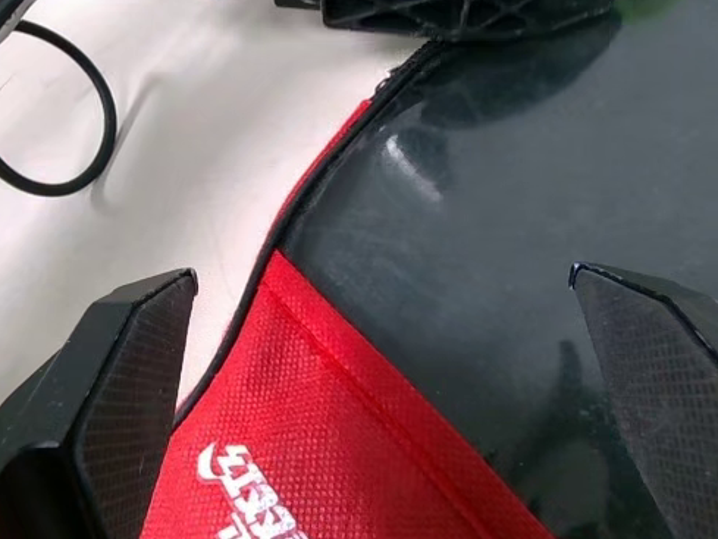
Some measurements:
Operator: What is the depth value of point x=168, y=341, in metres?
Robot: 0.091 m
Operator: how far point x=316, y=463 from point x=279, y=168
Answer in metres.
Robot: 0.105 m
Operator: Tell me the distance from the camera to point x=279, y=168. Answer in metres.
Robot: 0.203 m
